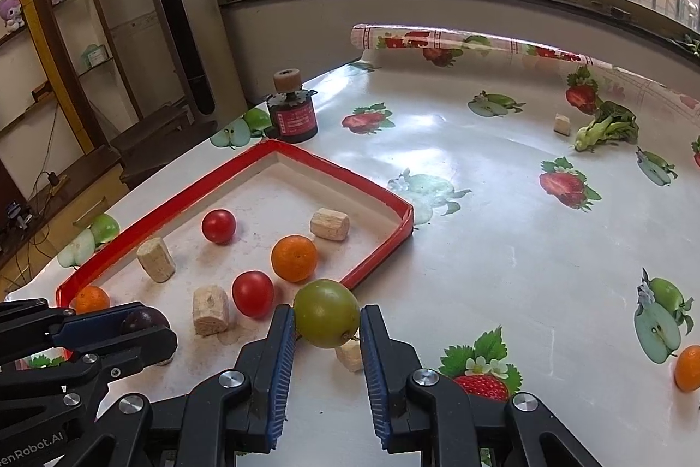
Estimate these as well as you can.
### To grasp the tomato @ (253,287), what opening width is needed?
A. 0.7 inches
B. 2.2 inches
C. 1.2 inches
C.

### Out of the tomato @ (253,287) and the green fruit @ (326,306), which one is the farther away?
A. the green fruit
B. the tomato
B.

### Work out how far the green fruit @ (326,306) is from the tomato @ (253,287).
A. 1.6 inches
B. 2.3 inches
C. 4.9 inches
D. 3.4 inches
C.

